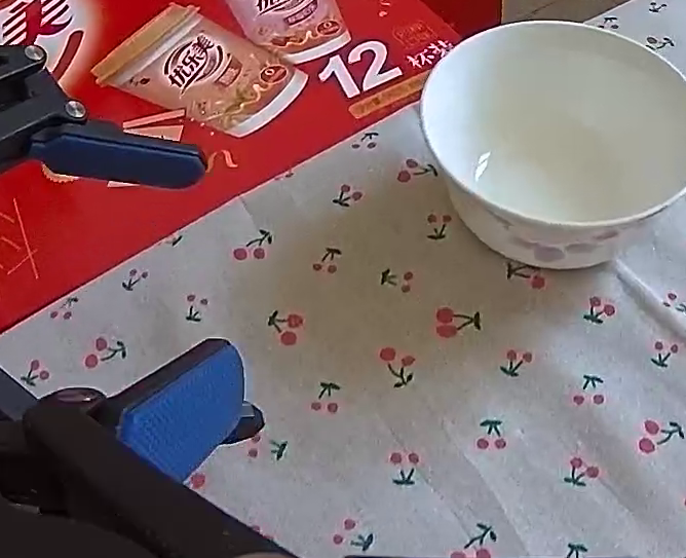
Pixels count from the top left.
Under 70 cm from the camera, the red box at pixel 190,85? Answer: Yes
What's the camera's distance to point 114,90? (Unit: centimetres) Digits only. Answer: 43.2
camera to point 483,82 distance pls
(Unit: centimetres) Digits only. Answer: 30.6
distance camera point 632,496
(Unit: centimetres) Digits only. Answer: 24.4
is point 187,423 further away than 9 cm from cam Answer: Yes
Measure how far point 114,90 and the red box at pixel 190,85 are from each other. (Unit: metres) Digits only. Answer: 0.049
